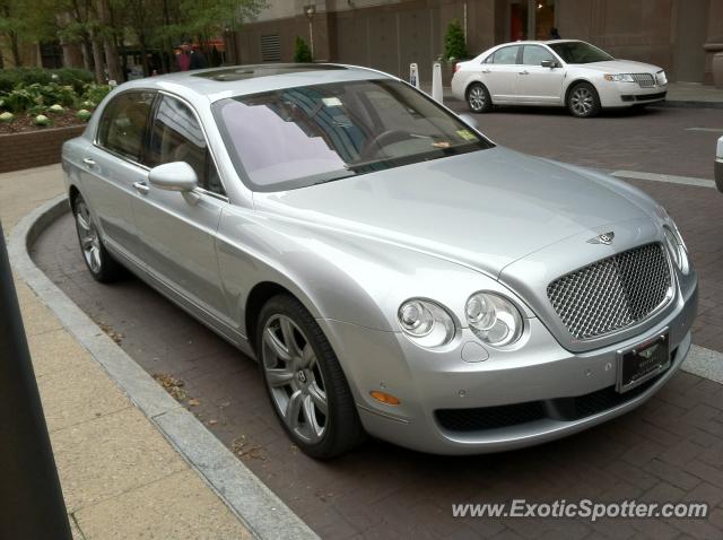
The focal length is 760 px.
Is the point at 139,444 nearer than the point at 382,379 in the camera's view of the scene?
No

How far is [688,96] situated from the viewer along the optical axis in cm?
1608

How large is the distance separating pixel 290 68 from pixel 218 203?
156 centimetres

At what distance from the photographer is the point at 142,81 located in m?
5.51

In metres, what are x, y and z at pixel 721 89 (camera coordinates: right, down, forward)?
(8.08, -4.05, 17.08)

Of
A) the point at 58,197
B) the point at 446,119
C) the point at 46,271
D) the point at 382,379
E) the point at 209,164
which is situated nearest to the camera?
the point at 382,379

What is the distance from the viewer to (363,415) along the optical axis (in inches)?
125

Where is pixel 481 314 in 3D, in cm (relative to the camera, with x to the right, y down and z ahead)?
(47, 17, 297)

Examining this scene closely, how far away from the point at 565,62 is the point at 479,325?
13.2 m

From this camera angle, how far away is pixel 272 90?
4.55 meters

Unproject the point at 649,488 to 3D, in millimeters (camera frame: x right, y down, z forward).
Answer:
(1215, 924, 3213)

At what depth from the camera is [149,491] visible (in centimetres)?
327

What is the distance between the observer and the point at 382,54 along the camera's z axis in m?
29.3

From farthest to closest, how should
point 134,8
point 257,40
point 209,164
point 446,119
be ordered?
1. point 257,40
2. point 134,8
3. point 446,119
4. point 209,164

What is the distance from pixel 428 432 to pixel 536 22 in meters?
22.3

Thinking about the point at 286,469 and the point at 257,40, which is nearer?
the point at 286,469

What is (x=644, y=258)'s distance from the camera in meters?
3.41

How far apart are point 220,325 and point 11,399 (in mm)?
2352

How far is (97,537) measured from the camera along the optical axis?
9.84 feet

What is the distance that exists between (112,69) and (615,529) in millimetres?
23109

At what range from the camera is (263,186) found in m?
3.95

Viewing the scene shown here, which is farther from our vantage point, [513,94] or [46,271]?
[513,94]

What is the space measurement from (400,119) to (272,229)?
151cm
